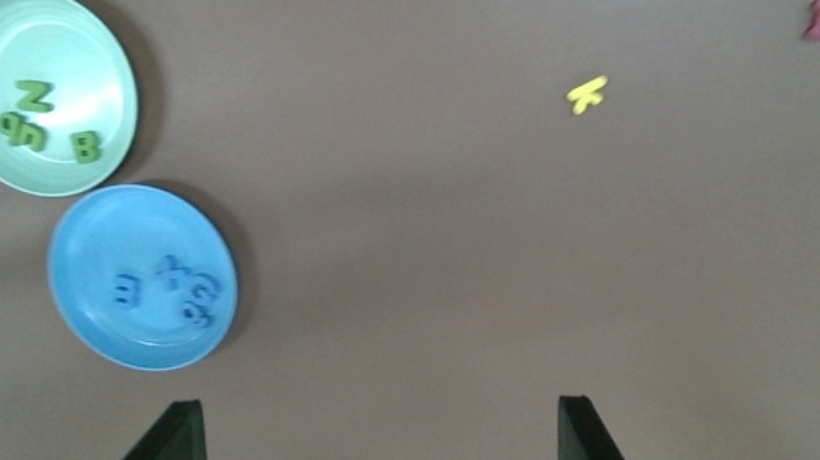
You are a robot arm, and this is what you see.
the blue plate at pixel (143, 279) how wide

19.5 centimeters.

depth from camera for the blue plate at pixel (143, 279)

62.3 centimeters.

